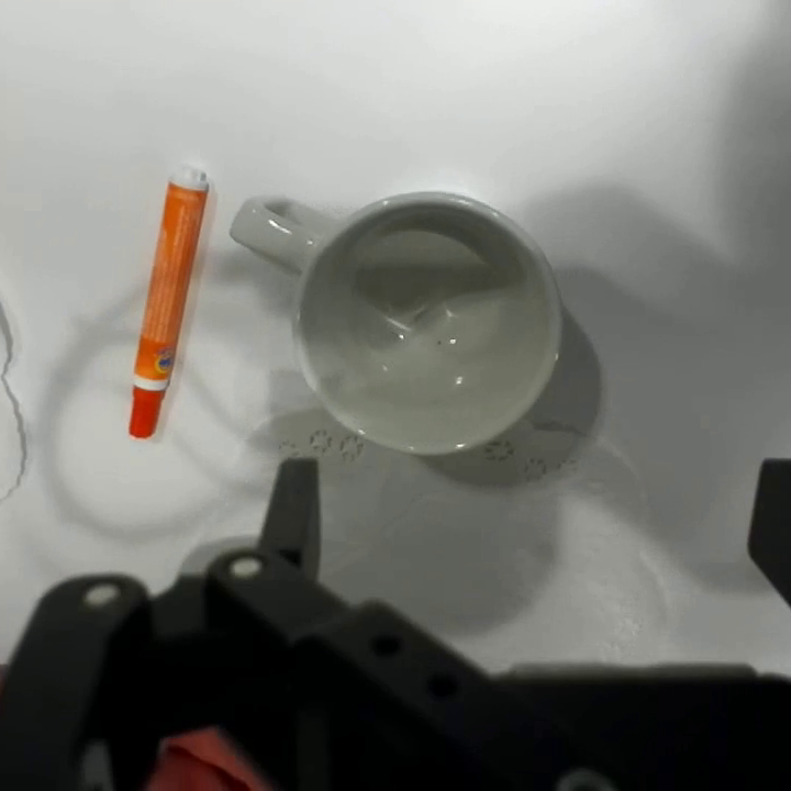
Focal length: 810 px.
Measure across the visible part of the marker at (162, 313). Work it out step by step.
Actual span ≈ 13.3 cm
Edges: (138, 438), (192, 167)
Span in pixels = √((192 - 138)² + (438 - 167)²) = 276 px
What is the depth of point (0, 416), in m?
0.41
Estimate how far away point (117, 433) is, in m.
0.41
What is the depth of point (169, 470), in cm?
41.5
